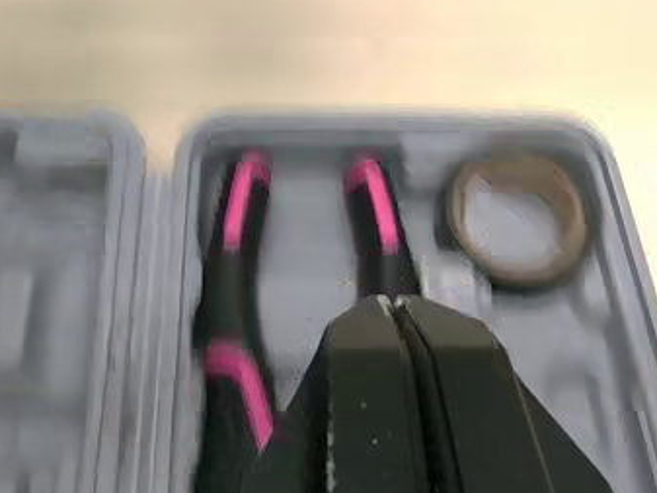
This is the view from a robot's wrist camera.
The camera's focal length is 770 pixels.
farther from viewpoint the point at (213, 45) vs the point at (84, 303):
point at (213, 45)
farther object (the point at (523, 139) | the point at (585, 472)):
point at (523, 139)
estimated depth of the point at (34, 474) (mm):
168
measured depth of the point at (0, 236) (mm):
202
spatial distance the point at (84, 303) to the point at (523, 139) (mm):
127
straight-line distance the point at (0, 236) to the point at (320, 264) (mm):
85
